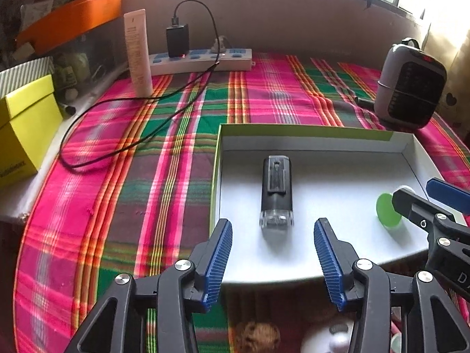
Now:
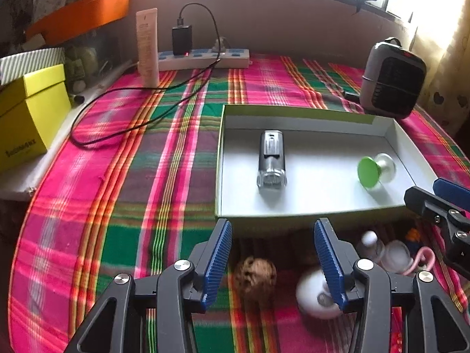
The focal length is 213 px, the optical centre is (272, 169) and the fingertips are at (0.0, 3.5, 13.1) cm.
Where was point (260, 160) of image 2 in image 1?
[264, 196]
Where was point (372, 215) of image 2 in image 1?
[394, 264]
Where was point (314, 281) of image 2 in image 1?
[320, 340]
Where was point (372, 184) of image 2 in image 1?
[393, 224]
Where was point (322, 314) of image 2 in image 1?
out of view
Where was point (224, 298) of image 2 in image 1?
out of view
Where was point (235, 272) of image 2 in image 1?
[235, 330]
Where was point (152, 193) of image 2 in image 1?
[143, 233]
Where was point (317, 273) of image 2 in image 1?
[323, 333]
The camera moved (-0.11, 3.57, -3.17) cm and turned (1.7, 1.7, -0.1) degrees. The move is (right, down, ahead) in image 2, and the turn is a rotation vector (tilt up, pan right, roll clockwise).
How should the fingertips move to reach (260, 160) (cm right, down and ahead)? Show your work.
Match in image 1: (264, 196)
Lens distortion: small
With the camera's turn undone = (264, 196) rotated by (-1.7, -1.7, 0.1) degrees = (258, 202)
Shift in y = 202 − 160 = 42 px
Pixels from centre = 202 − 169 = 33 px
Depth = (focal length × move down − pixels from centre × move ahead) / shift = (213 × 3.57 − 33 × (-3.17)) / 42 = (760.41 − (-104.61)) / 42 = 865.02 / 42 = 20.6 cm
Right of the camera = (x − centre x) × depth / focal length = (260 − 272) × 20.6 / 213 = -1.2 cm
Down from the camera = (y − centre y) × depth / focal length = (160 − 169) × 20.6 / 213 = -0.9 cm
Offset = (right, down, depth) − fingertips = (-1.2, -0.9, 20.6) − (0.0, 3.5, 13.1) = (-1.2, -4.4, 7.5) cm
Would the fingertips close on that exact spot? no
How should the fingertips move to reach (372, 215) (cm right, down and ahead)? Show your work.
Match in image 1: (394, 264)
Lens distortion: too large to triangulate
Depth ≈ 16.0 cm
Right of the camera ≈ 8.2 cm
Down from the camera ≈ 3.9 cm
Offset = (right, down, depth) − fingertips = (8.2, 3.9, 16.0) − (0.0, 3.5, 13.1) = (8.2, 0.4, 2.9) cm
Would the fingertips close on that exact spot? no
